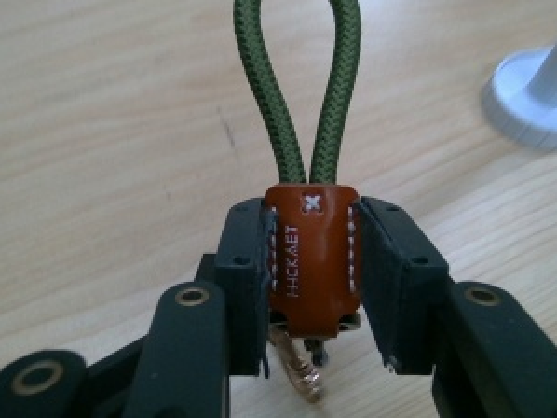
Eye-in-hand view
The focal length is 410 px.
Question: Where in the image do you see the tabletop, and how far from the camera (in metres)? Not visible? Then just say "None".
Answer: [90, 142], 0.230 metres

